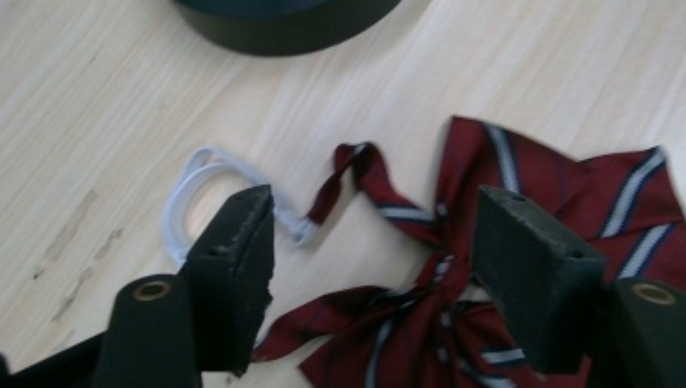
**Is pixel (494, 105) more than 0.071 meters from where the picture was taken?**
Yes.

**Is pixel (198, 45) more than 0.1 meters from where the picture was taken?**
Yes.

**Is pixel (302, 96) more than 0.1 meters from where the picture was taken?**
Yes.

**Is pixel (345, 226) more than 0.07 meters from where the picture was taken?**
Yes.

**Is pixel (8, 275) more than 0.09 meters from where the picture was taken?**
Yes.

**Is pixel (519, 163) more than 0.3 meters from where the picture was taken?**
No.

